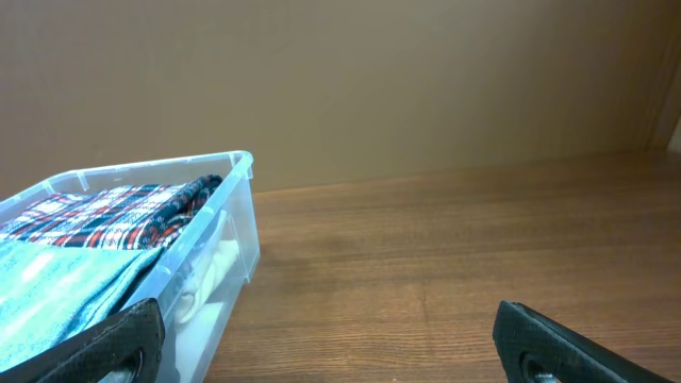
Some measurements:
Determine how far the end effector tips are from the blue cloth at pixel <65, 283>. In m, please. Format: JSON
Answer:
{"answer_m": 0.226}
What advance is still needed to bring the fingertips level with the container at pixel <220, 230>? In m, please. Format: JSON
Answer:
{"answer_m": 0.209}
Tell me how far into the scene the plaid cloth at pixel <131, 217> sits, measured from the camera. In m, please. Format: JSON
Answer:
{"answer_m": 0.318}
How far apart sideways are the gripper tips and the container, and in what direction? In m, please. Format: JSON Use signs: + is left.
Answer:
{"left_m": 0.112}
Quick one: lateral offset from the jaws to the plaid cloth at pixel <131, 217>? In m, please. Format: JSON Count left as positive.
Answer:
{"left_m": 0.193}
